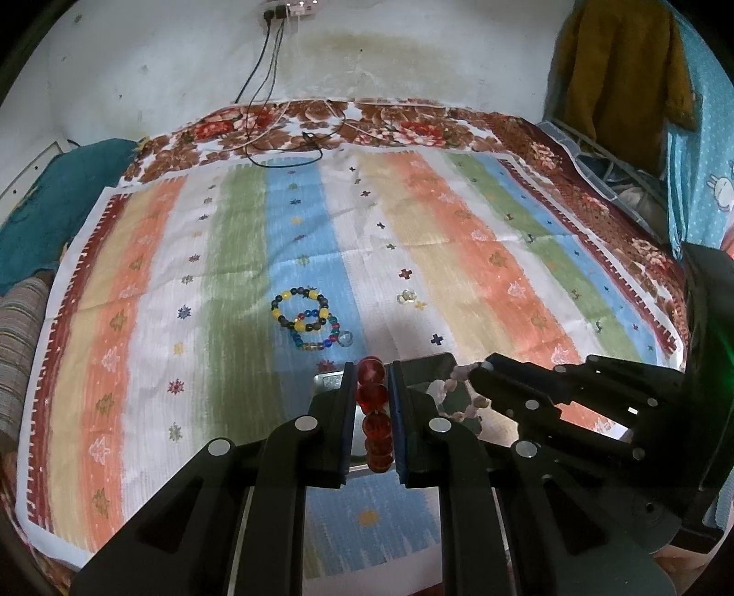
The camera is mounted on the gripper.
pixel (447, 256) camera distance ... 45.4 centimeters
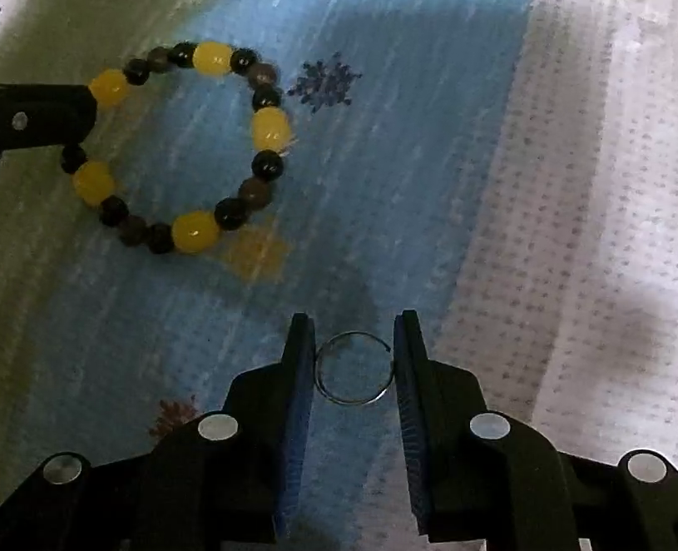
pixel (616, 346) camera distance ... 12.6 centimeters
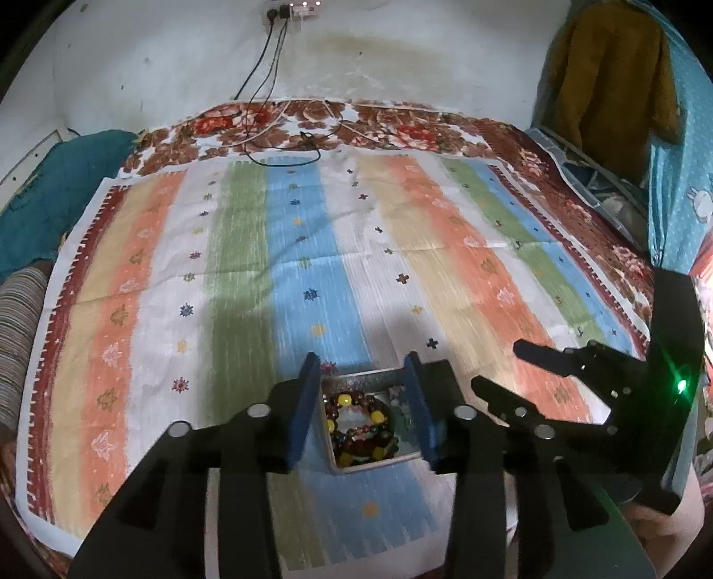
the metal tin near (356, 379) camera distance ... 26.8 centimeters
